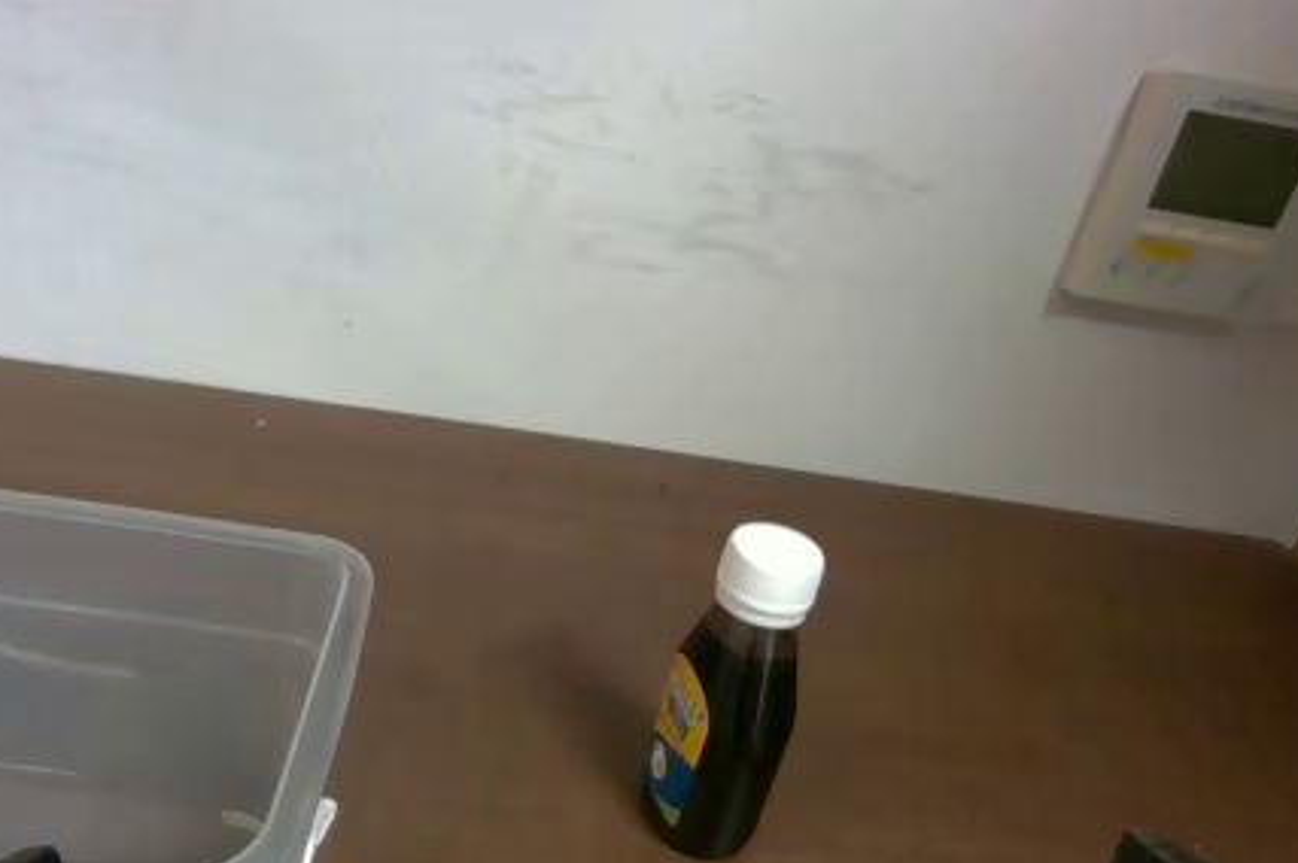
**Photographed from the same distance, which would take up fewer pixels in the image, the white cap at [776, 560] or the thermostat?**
the white cap

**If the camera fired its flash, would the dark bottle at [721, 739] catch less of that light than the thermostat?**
no

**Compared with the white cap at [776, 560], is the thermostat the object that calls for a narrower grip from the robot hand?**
no

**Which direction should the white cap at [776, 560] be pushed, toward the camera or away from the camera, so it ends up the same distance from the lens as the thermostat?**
away from the camera

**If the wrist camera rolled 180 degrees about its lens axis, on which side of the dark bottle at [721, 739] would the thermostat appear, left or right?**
left

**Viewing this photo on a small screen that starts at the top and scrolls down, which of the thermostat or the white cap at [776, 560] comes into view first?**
the thermostat

